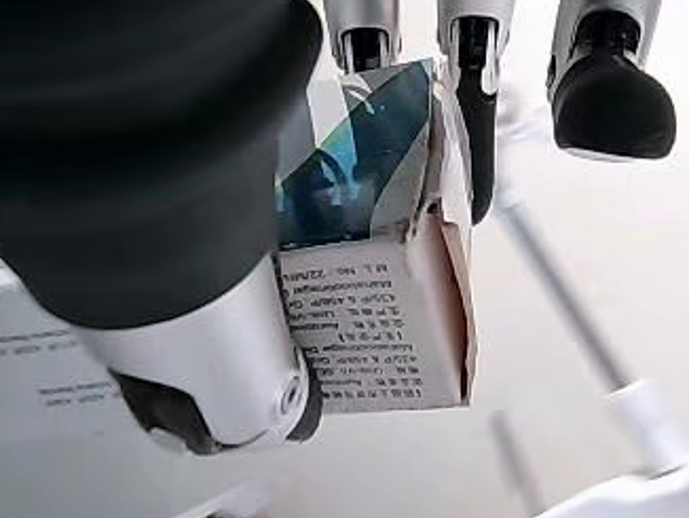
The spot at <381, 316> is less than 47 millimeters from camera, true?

no

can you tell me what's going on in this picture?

a robot hand with black and silver fingers is holding a small printed carton with a teal design, over a pale, blurry background.

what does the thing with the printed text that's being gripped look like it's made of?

thin cardboard

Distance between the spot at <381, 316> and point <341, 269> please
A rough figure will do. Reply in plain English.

I get 8 millimeters.

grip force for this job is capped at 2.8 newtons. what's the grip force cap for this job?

the grip force is capped at 2.8 newtons.

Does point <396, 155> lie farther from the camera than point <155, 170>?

yes

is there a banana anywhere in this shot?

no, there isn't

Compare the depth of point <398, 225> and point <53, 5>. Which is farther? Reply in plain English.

I'd go with point <398, 225>.

